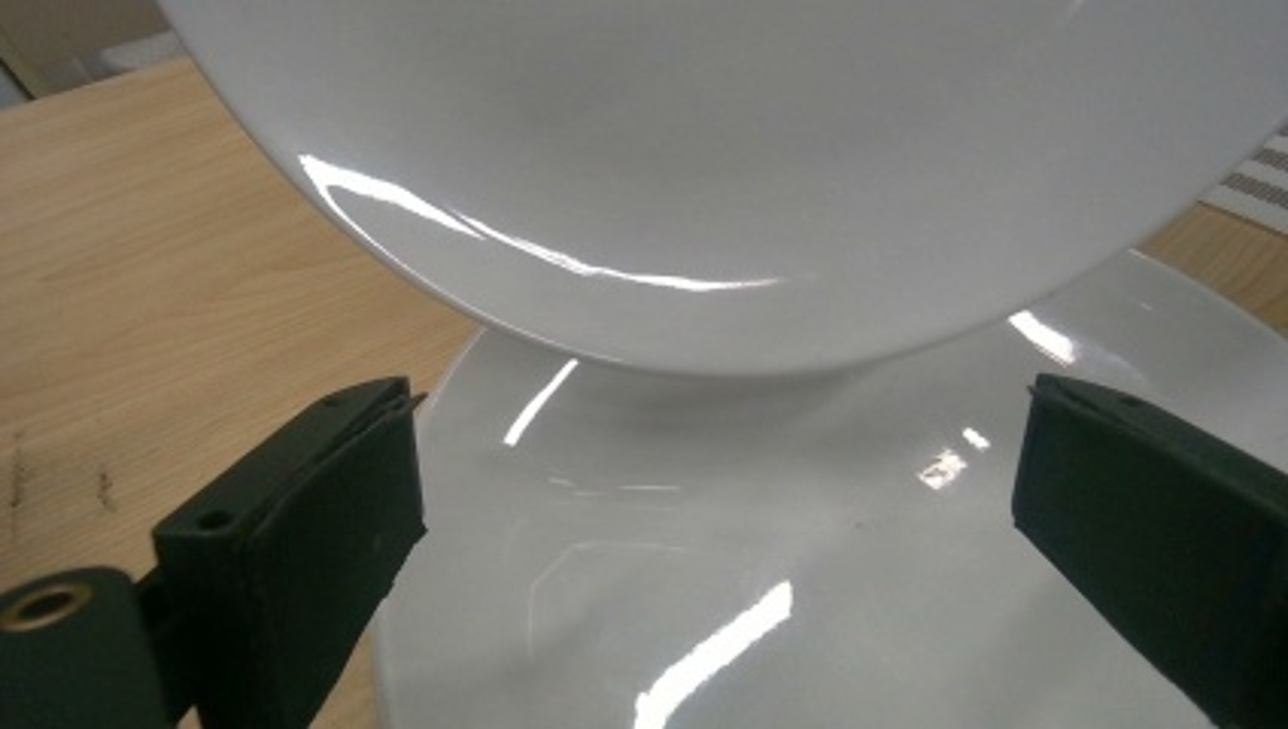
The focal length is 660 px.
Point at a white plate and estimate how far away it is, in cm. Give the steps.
Position in the image: (663, 174)
Edge pixels: (302, 186), (1204, 186)
Apparent size = 1204 - 302 = 902 px
Physical size ≈ 17.0 cm
Depth = focal length × physical size / apparent size = 660 × 17.0 / 902 = 12.4 cm
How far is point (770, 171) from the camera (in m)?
0.133
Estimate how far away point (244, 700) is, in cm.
6.3
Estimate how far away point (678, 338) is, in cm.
12.5
